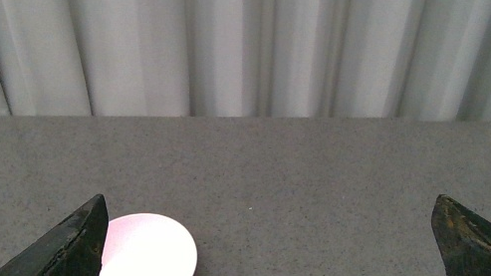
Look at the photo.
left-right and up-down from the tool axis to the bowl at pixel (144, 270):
left 0.101m / down 0.292m
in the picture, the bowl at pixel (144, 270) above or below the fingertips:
below
